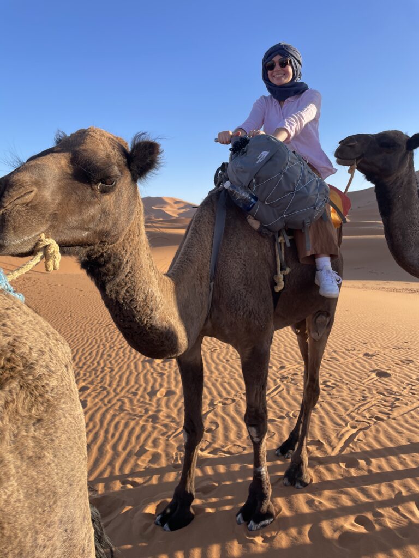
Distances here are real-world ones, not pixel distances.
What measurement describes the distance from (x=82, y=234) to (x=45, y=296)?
13903 mm

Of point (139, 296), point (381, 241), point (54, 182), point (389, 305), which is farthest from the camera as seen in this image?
point (381, 241)

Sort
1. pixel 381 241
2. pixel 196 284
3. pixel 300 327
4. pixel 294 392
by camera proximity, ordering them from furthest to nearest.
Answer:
1. pixel 381 241
2. pixel 294 392
3. pixel 300 327
4. pixel 196 284

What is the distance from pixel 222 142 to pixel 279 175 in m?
0.79

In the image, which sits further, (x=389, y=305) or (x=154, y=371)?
(x=389, y=305)

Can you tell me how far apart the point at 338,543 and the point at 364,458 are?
137 cm

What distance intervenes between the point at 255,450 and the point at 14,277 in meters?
2.76

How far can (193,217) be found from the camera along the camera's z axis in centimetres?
322

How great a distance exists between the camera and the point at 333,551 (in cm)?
307

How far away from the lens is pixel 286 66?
12.6ft

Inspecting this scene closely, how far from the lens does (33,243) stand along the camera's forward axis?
1.67m

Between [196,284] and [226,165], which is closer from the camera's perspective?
[196,284]

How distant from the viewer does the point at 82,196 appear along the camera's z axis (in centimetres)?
192

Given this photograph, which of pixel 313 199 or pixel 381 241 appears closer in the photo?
pixel 313 199

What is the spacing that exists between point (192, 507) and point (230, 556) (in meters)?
0.63

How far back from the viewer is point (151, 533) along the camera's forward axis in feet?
11.1

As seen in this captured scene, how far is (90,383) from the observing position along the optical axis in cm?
712

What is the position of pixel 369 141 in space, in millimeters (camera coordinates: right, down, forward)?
(1554, -1341, 3752)

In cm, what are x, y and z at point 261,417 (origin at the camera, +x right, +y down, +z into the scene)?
(43, 115, 319)

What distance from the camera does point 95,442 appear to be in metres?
5.01

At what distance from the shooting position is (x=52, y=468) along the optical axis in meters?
0.96

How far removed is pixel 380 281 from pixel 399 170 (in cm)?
2025

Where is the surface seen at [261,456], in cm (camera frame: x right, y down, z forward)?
(45, 153, 330)
